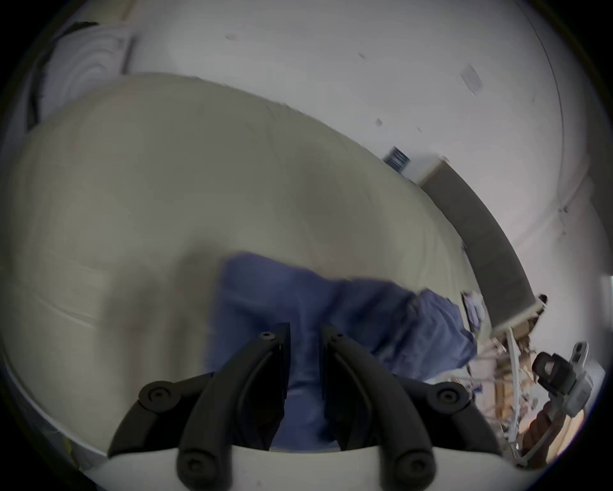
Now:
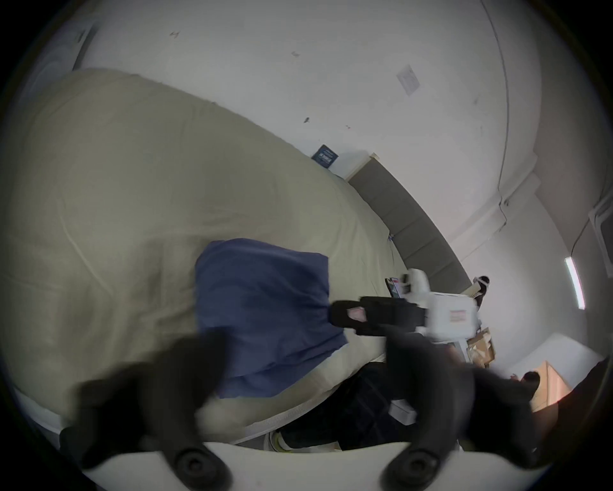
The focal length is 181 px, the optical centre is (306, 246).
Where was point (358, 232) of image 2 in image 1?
[439, 244]
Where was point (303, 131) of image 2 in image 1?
[375, 133]
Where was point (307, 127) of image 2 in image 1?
[378, 129]
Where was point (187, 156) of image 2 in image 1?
[283, 162]
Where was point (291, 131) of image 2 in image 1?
[363, 133]
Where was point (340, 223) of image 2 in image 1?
[425, 235]
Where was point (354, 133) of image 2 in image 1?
[425, 135]
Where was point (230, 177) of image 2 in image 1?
[331, 187]
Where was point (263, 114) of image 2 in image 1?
[334, 116]
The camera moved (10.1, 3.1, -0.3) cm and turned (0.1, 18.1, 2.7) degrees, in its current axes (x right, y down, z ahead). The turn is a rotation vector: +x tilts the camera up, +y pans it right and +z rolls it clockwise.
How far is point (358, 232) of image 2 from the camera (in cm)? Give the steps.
In image 1: (439, 244)
Lens distortion: too large to triangulate
Estimated depth ≈ 75.2 cm
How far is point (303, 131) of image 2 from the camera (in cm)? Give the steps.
In image 1: (375, 133)
Lens distortion: too large to triangulate
Estimated depth ≈ 103.5 cm
